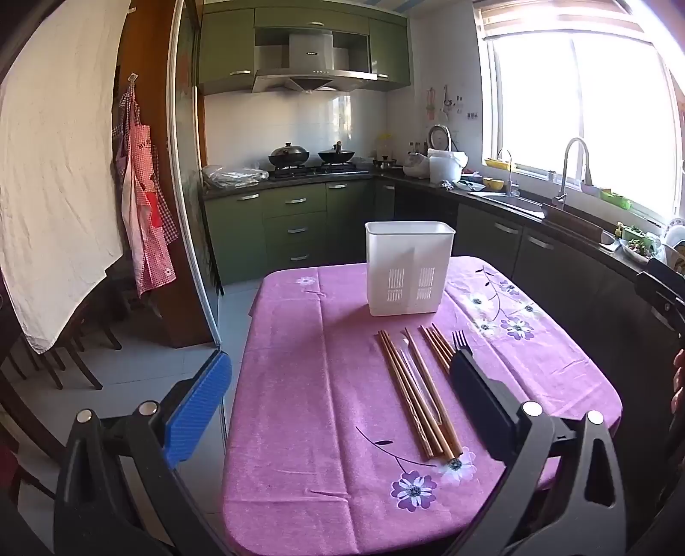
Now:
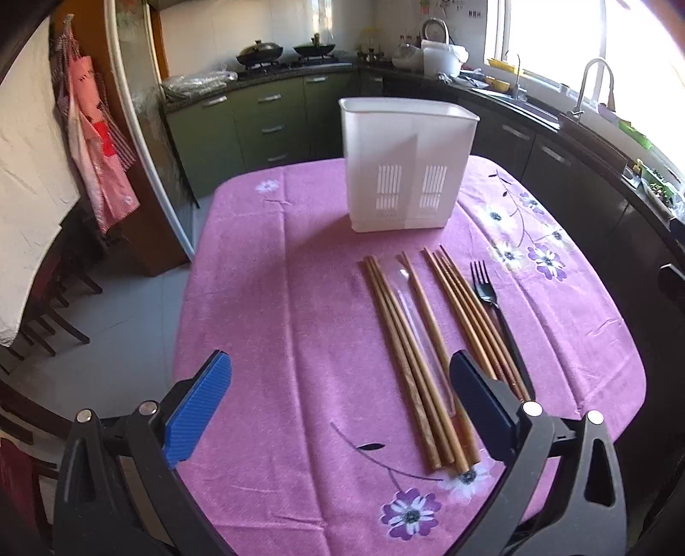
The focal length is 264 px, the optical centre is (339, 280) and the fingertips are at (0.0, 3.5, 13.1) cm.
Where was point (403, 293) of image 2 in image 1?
[405, 353]
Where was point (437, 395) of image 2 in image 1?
[428, 412]
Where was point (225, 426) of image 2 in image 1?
[278, 430]
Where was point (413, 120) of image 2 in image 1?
[412, 238]
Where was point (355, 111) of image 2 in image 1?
[376, 233]
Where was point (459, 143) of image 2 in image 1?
[442, 251]
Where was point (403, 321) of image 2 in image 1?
[405, 369]
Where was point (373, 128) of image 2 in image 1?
[386, 245]
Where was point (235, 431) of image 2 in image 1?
[285, 433]
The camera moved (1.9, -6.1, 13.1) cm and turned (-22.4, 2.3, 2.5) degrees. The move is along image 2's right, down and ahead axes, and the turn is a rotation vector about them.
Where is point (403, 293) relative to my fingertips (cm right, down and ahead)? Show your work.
In image 1: (405, 353)
Lens distortion: too large to triangulate
Estimated depth ≈ 26.9 cm
Right of the camera ≈ 6.7 cm
Down from the camera ≈ 1.4 cm
From the fingertips = (right, down, depth) - fingertips = (6.7, 1.4, 26.9) - (0.0, 3.5, 13.1) = (6.7, -2.1, 13.8) cm
Between the fingers? no
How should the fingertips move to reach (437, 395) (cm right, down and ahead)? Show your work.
In image 1: (428, 412)
Lens distortion: too large to triangulate
Estimated depth ≈ 19.8 cm
Right of the camera ≈ 8.3 cm
Down from the camera ≈ 9.8 cm
From the fingertips = (right, down, depth) - fingertips = (8.3, 9.8, 19.8) - (0.0, 3.5, 13.1) = (8.3, 6.3, 6.7) cm
Between the fingers? no
